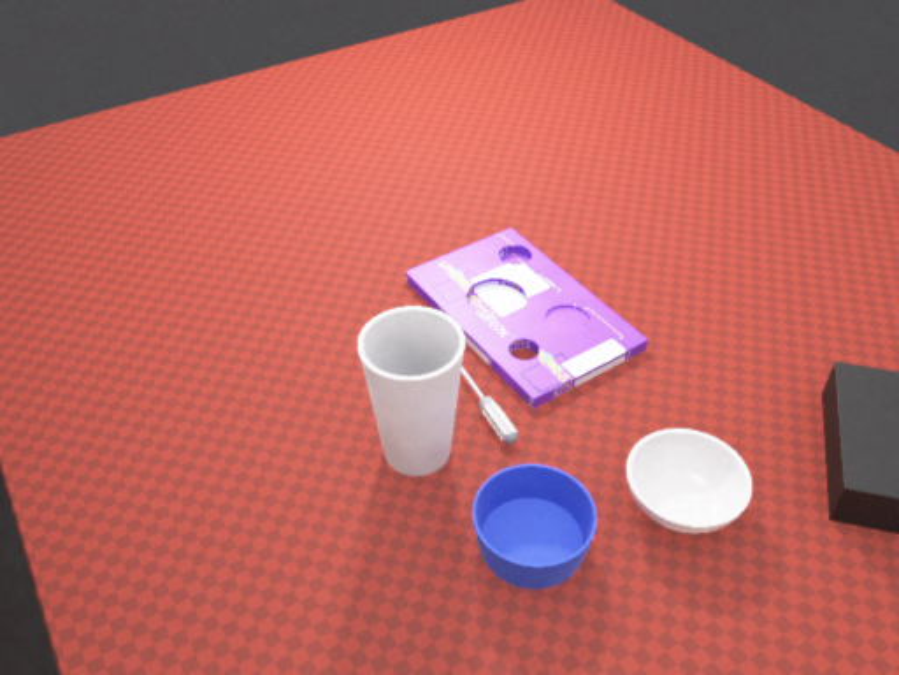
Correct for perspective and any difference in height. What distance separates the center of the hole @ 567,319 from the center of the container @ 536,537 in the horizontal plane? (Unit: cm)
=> 22.5 cm
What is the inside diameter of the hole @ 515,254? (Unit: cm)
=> 3.2 cm
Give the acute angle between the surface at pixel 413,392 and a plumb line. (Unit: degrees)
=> 6°
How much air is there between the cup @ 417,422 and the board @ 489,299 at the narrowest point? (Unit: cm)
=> 7.3 cm
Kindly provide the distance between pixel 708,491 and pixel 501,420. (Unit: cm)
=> 16.1 cm
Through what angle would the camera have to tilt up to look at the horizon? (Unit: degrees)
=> 43°
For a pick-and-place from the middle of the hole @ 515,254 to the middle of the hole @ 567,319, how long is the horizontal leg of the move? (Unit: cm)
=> 10.1 cm
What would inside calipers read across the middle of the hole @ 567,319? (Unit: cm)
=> 4.0 cm
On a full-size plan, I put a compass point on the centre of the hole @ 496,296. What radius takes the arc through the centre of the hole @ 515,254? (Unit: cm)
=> 6.4 cm
